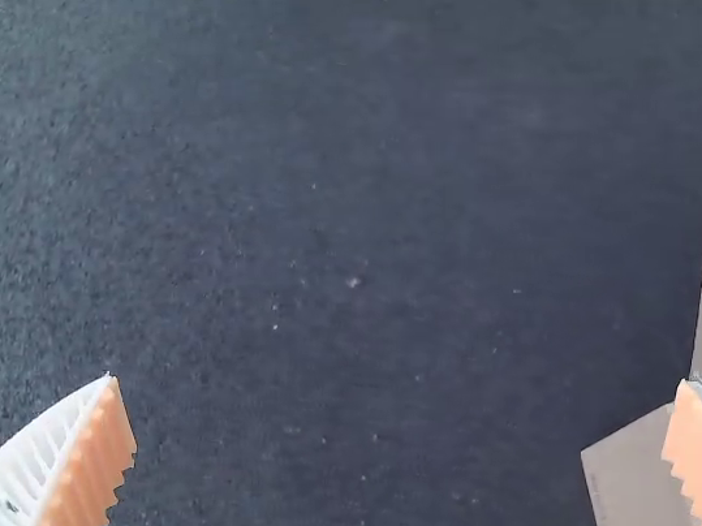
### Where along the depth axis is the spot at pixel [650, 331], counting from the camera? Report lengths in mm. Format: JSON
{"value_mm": 285}

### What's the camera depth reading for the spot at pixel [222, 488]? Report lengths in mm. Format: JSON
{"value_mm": 258}

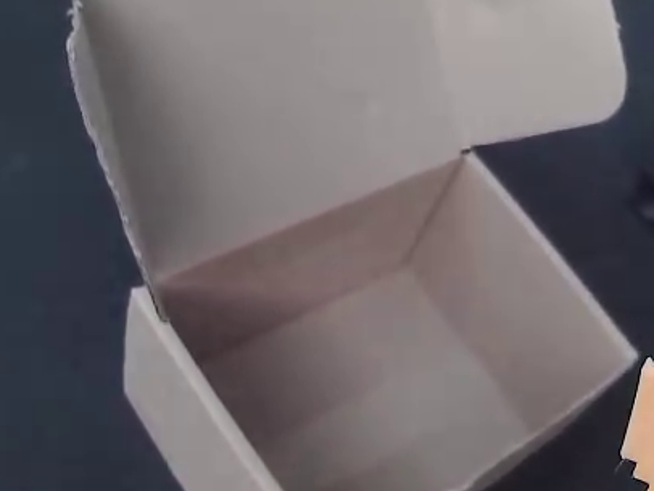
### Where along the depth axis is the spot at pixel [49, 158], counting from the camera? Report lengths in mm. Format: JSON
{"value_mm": 463}

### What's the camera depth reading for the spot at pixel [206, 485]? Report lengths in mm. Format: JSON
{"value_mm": 341}

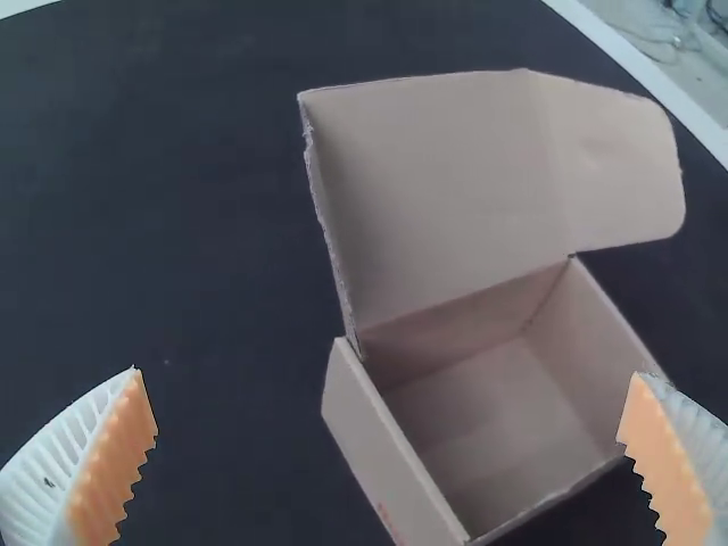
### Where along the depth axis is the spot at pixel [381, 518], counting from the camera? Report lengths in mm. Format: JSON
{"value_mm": 352}

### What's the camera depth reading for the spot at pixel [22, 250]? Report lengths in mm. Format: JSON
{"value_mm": 416}

